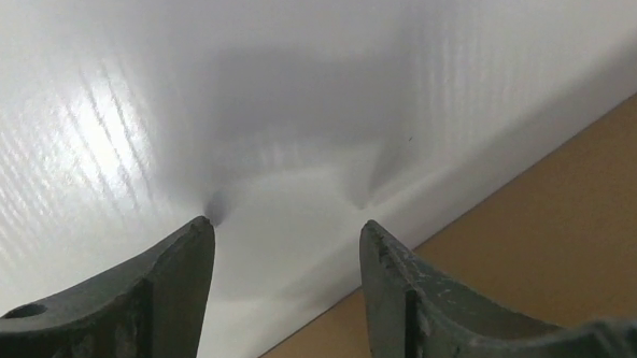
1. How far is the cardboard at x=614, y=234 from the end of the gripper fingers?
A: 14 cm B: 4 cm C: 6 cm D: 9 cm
D
